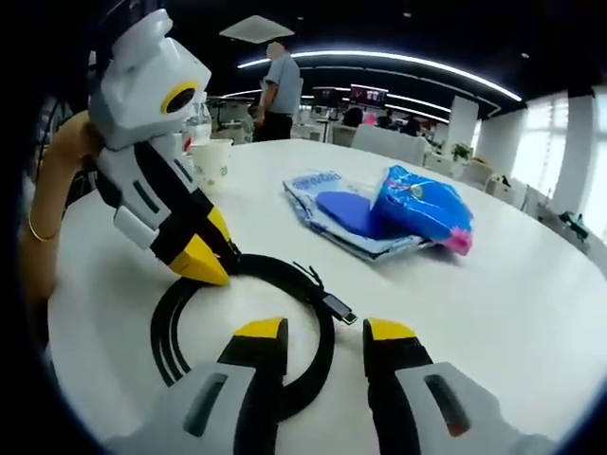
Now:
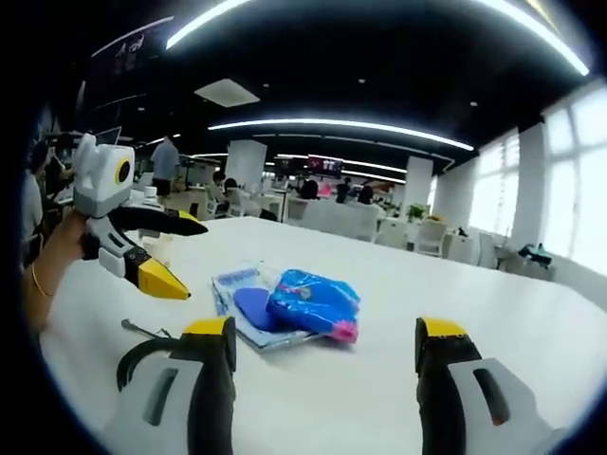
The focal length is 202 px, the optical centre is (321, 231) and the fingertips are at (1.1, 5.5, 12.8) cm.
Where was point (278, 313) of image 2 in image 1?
[390, 212]
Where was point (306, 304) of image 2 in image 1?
[421, 204]
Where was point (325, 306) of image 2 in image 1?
[440, 209]
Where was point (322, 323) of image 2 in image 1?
[439, 228]
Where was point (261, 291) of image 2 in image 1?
[348, 195]
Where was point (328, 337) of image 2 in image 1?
[440, 247]
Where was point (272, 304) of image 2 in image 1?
[385, 200]
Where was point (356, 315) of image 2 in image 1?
[470, 222]
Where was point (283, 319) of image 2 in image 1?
[394, 222]
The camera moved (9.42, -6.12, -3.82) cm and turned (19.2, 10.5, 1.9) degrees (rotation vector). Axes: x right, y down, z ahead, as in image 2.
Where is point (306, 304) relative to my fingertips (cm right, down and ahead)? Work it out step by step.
In image 1: (421, 204)
Lens distortion: too large to triangulate
Estimated depth ~ 26.6 cm
Right of the camera ~ -2.1 cm
Down from the camera ~ 10.1 cm
From the fingertips = (right, down, depth) - fingertips = (-2.1, 10.1, 26.6) - (1.1, 5.5, 12.8) = (-3.2, 4.6, 13.8) cm
Between the fingers? no
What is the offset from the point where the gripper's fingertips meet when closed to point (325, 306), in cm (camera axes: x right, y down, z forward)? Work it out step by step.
In image 1: (440, 209)
Lens distortion: too large to triangulate
Estimated depth ~ 27.0 cm
Right of the camera ~ 0.6 cm
Down from the camera ~ 10.6 cm
From the fingertips = (right, down, depth) - fingertips = (0.6, 10.6, 27.0) - (1.1, 5.5, 12.8) = (-0.5, 5.1, 14.2) cm
Between the fingers? no
